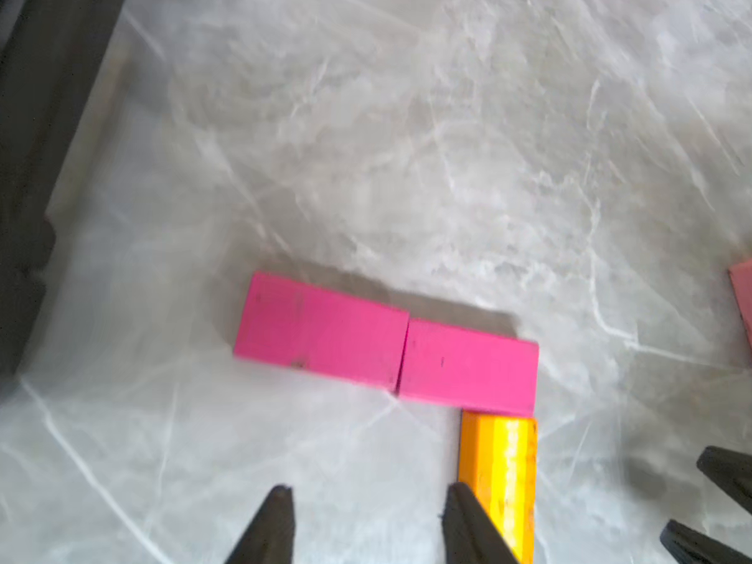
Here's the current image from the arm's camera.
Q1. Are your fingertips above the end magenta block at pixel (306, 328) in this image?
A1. no

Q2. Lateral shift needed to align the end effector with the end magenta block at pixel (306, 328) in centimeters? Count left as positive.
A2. +2.2

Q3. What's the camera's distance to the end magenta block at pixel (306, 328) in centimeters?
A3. 14.8

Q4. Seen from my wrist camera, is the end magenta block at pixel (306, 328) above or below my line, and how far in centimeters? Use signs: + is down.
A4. -0.5

